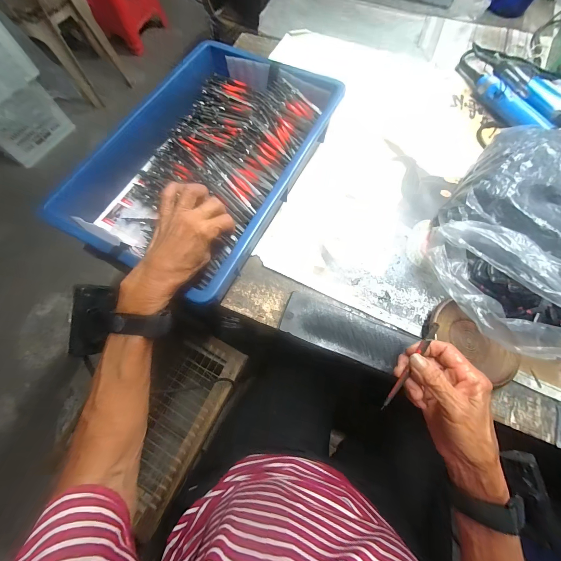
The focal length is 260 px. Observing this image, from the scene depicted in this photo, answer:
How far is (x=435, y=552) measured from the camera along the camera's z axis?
338 mm

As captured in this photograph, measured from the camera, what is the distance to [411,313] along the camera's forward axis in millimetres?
372

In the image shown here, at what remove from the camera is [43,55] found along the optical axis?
119.1cm

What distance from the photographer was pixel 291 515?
0.871ft

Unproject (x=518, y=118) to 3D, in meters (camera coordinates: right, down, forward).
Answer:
(0.423, -0.288, 0.465)

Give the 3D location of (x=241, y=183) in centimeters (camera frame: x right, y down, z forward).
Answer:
(-5.7, -14.1, 37.8)

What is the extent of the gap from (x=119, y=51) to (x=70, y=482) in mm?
2123

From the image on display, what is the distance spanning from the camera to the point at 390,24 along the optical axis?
24.18 inches

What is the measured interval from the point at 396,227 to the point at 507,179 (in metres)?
0.149

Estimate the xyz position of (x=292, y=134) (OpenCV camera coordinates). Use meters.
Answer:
(0.019, -0.236, 0.423)

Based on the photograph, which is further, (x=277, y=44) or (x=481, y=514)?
(x=277, y=44)

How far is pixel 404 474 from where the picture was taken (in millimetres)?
399

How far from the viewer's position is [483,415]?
23.6 cm

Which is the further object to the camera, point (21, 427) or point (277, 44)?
point (21, 427)

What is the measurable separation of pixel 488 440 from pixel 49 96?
1887mm

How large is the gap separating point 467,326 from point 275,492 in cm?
32.2

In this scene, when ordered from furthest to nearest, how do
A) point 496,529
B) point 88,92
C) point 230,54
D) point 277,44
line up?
point 88,92, point 277,44, point 230,54, point 496,529

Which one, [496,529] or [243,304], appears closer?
[496,529]

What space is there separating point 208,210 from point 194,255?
2.20 inches

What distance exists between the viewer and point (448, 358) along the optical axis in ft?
0.891

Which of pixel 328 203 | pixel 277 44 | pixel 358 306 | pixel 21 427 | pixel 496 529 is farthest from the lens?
pixel 21 427

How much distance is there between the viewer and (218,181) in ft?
1.212

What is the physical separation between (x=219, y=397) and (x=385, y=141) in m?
0.569
